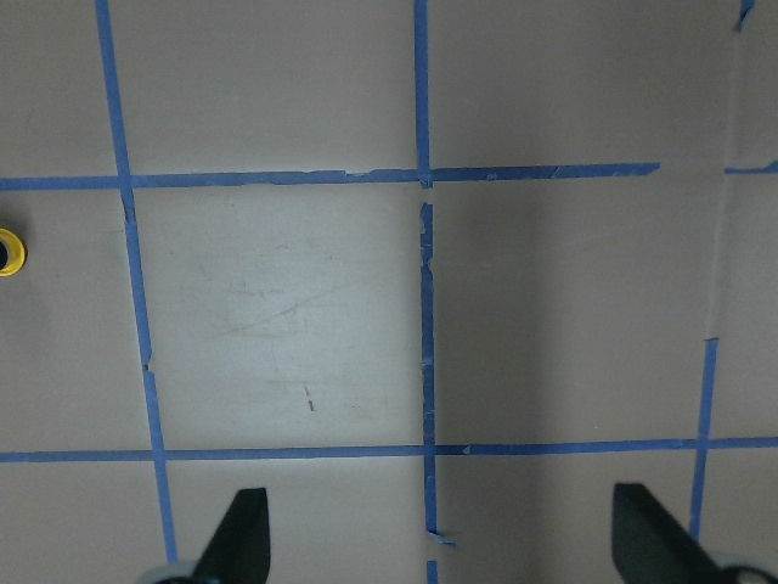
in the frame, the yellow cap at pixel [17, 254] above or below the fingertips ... above
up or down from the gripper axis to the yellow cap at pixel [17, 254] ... up
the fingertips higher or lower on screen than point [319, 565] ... higher
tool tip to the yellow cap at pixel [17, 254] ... 44.7 cm
